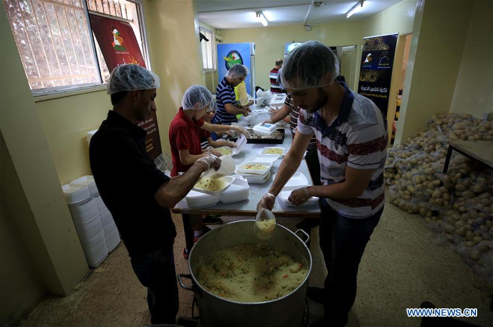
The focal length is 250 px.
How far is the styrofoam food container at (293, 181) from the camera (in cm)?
194.5
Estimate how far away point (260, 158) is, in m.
2.451
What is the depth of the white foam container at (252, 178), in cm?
199.4
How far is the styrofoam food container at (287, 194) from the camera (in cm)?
165.5
